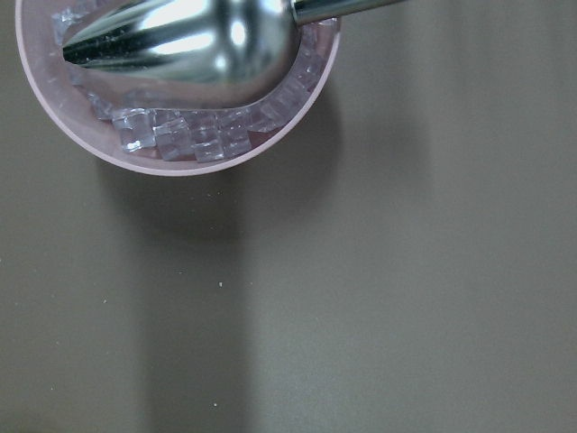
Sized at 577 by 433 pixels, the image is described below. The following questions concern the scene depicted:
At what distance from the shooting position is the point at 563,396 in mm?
333

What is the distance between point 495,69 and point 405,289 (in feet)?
0.629

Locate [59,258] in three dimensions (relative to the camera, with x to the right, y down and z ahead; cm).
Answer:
(-19.4, 3.7, 35.1)

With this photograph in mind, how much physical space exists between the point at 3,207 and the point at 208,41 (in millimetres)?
247

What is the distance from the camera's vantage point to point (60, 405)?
13.80 inches

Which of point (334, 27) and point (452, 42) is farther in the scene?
point (452, 42)

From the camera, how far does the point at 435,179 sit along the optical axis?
338 millimetres

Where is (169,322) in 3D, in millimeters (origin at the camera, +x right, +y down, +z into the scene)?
(-100, 89, 347)

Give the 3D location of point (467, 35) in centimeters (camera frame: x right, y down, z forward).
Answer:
(14.4, -14.6, 33.8)

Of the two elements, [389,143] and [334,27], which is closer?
[334,27]

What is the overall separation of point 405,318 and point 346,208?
0.101m

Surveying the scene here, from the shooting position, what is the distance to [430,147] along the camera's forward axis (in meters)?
0.338

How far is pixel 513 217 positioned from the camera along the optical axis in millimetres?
335

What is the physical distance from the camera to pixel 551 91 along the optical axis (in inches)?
13.16

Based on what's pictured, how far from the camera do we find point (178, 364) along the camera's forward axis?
347 mm

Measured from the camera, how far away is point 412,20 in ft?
1.114

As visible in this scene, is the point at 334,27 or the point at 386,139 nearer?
the point at 334,27

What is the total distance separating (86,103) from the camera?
28.6 centimetres

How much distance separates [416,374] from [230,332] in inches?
6.11

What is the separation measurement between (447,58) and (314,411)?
0.308m

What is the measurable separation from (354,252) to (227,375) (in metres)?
0.146
